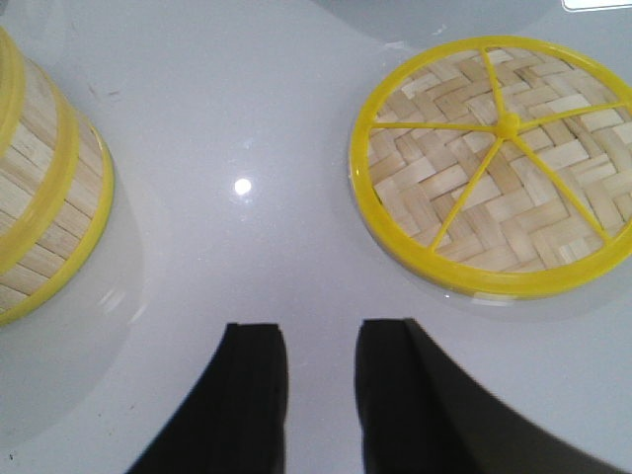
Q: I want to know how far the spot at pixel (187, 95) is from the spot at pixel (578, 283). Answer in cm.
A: Roughly 34.8 cm.
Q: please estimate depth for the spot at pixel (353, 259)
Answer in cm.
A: Roughly 36.0 cm.
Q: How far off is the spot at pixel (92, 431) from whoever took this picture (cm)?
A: Roughly 33.2 cm.
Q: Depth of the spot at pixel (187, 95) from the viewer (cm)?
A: Roughly 44.3 cm.
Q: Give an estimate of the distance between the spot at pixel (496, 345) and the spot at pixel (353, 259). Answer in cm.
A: Roughly 11.2 cm.
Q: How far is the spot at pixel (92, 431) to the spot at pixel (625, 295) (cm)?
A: Roughly 36.9 cm.
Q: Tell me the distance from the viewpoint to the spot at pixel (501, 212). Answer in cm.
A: Roughly 32.7 cm.
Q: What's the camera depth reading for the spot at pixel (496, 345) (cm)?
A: Roughly 32.3 cm.
